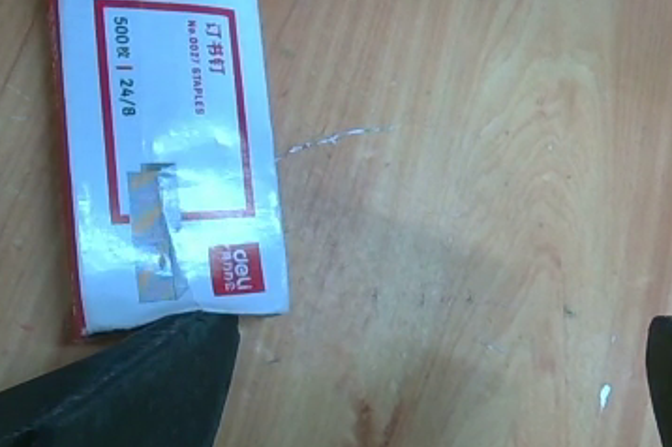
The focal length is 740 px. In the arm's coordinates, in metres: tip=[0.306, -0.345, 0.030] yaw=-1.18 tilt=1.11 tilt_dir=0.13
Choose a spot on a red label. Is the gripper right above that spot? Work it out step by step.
Red label: at (233, 262)
Going straight down, the gripper lands at: (381, 326)
Error right in the image ≈ -0.038 m
Error up in the image ≈ 0.010 m
Image right, in the arm's axes = (cos(yaw), sin(yaw)) = (cos(-1.18), sin(-1.18)) = (0.381, -0.925)
Image up, in the arm's axes = (-sin(yaw), cos(yaw)) = (0.925, 0.381)
Move = error right × image right + error up × image up = -0.038 × (0.381, -0.925) + 0.010 × (0.925, 0.381) = (-0.005, 0.039) m
Goal = tip + move = (0.306, -0.345) + (-0.005, 0.039) = (0.301, -0.306) m
Length of the move = √((-0.005)² + 0.039²) = 0.039 m
Lined up (within 0.02 m)? 0.039 ≥ 0.02, so no
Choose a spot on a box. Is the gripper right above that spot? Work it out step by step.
Box: at (158, 64)
Going straight down, the gripper lands at: (381, 326)
Error right in the image ≈ -0.055 m
Error up in the image ≈ 0.047 m
Image right, in the arm's axes = (cos(yaw), sin(yaw)) = (cos(-1.18), sin(-1.18)) = (0.381, -0.925)
Image up, in the arm's axes = (-sin(yaw), cos(yaw)) = (0.925, 0.381)
Move = error right × image right + error up × image up = -0.055 × (0.381, -0.925) + 0.047 × (0.925, 0.381) = (0.023, 0.069) m
Goal = tip + move = (0.306, -0.345) + (0.023, 0.069) = (0.329, -0.276) m
Length of the move = √(0.023² + 0.069²) = 0.073 m
Lined up (within 0.02 m)? 0.073 ≥ 0.02, so no
